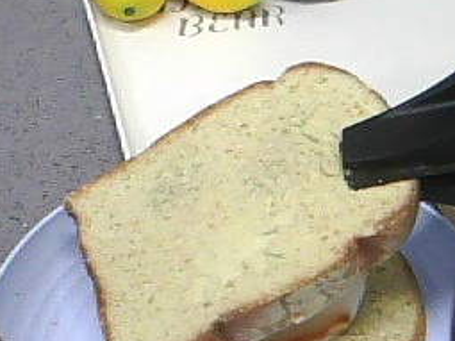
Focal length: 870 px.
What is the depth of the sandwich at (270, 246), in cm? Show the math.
Real size ≈ 13.3 cm
Endpoints: (95, 288), (416, 212)
Size in pixels = √((416 − 95)² + (288 − 212)²) = 330 px
Distance from the camera = focal length × real size / size in pixels = 870 × 13.3 / 330 = 35.1 cm
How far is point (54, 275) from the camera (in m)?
0.40
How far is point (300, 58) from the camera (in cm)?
59.2
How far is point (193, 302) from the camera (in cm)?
33.5
